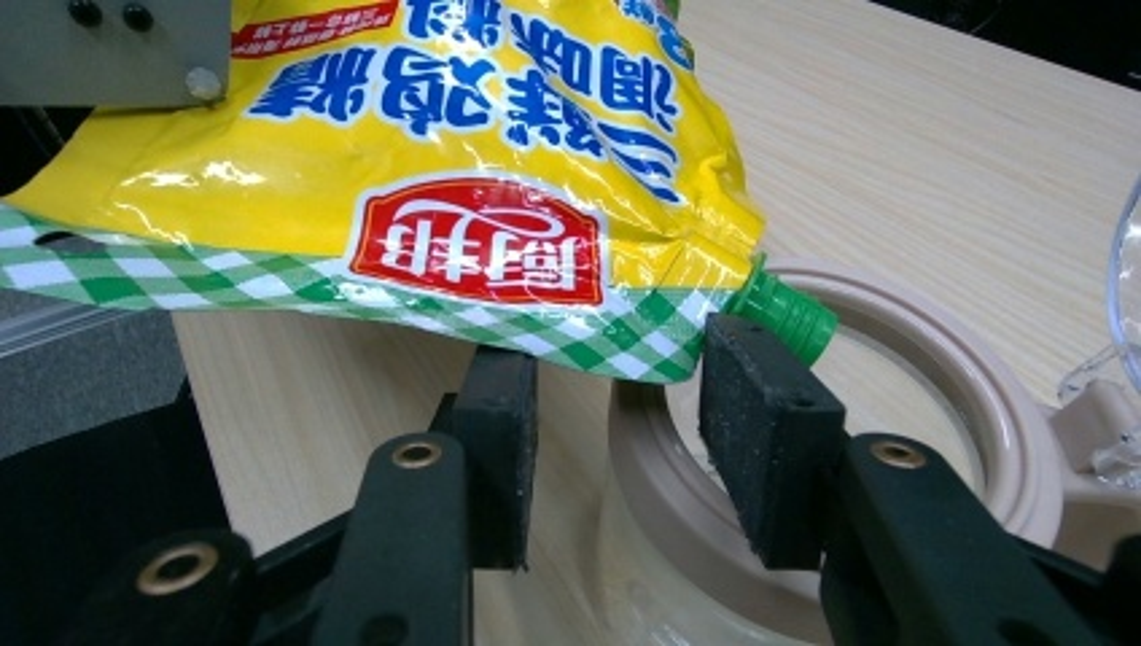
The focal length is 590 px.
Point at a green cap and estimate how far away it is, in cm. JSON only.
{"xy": [765, 302], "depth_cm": 11.0}
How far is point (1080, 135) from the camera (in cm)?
36.3
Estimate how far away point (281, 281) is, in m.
0.10
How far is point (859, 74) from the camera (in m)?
0.42
